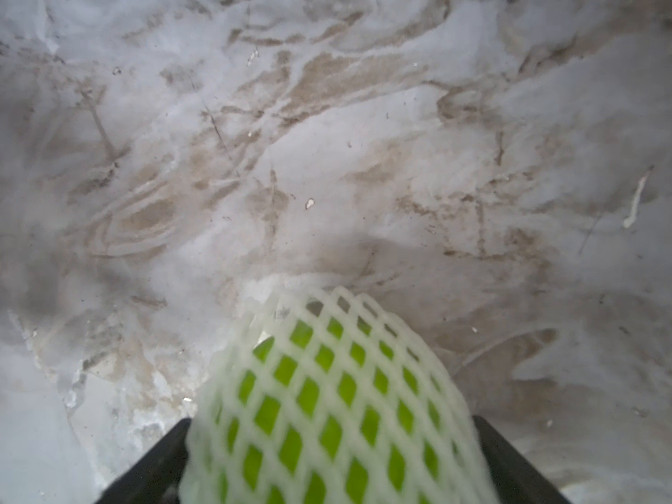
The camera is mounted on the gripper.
Is the surface at (272, 93) more than 20 centimeters from where the picture was taken? Write 1 for yes and 0 for no.
0
Give me the depth of the surface at (45, 328). (Unit: centimetres) A rough figure will do.
15 centimeters
From this vantage point, how far off is the surface at (306, 148) in centimetres? A rough figure will do.
12 centimeters
Could you check which is nearer to the camera, the surface at (470, 478) or the surface at (513, 198)?
the surface at (470, 478)
